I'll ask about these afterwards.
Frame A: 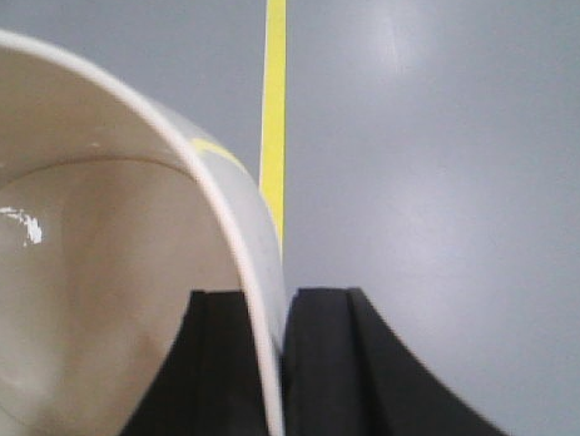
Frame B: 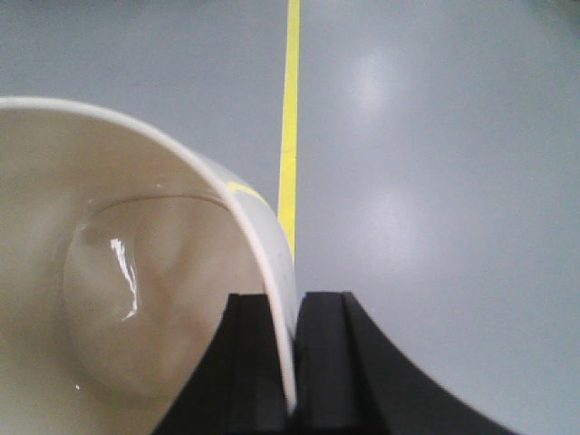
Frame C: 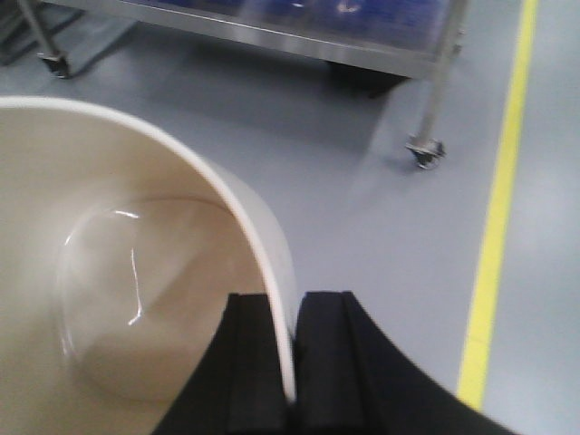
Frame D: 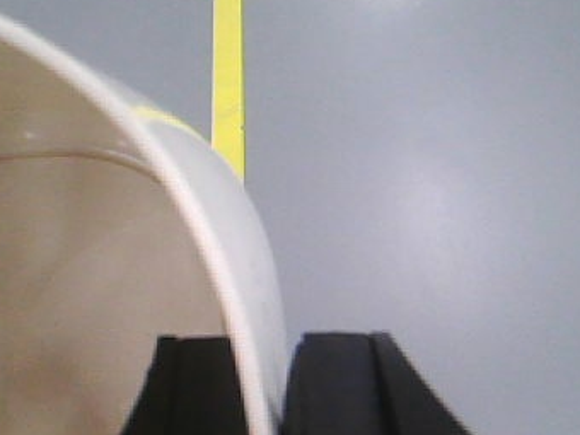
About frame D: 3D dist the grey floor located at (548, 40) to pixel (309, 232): 578 millimeters
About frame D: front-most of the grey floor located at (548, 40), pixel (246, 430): pixel (246, 430)
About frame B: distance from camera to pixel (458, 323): 1124 millimeters
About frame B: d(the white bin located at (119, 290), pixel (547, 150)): 1654 millimeters
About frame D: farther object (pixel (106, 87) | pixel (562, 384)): pixel (562, 384)
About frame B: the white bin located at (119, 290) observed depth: 216 millimeters
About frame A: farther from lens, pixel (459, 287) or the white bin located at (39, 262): pixel (459, 287)
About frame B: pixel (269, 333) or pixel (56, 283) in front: pixel (269, 333)
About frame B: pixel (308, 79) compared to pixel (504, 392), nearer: pixel (504, 392)
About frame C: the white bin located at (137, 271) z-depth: 208 millimeters
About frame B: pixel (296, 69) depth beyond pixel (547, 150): 403 millimeters
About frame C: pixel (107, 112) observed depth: 138 millimeters
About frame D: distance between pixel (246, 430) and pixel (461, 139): 1324 millimeters
